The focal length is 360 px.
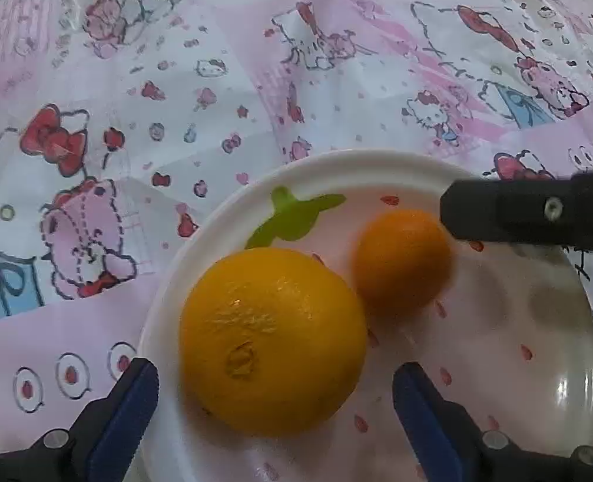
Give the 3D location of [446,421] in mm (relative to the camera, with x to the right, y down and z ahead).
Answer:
(39, 44, 78)

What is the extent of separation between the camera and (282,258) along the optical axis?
0.113 metres

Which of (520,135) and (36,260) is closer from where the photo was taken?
(36,260)

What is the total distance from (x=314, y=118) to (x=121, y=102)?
0.105 m

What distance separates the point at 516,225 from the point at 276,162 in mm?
108

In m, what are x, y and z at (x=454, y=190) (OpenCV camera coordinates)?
(0.050, -0.016, 0.106)

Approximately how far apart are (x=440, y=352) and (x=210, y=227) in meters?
0.112

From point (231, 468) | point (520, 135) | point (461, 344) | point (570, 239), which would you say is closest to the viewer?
point (570, 239)

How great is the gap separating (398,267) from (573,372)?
0.105 m

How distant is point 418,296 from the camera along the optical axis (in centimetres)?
13.3

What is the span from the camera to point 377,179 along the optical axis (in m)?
0.160

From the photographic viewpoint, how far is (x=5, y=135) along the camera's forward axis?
167mm

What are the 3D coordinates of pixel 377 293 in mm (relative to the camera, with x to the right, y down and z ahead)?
(31, 20, 135)

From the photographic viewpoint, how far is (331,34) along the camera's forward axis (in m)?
0.214

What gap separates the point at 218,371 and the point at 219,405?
13 millimetres

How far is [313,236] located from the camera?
158mm

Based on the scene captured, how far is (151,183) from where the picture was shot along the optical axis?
155 millimetres

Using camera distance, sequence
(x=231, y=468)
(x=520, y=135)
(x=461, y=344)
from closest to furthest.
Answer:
(x=231, y=468) → (x=461, y=344) → (x=520, y=135)

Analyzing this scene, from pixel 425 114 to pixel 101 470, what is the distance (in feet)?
0.702

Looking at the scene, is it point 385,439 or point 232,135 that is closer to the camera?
point 385,439

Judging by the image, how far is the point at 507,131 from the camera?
187 millimetres

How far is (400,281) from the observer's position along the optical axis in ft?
0.426
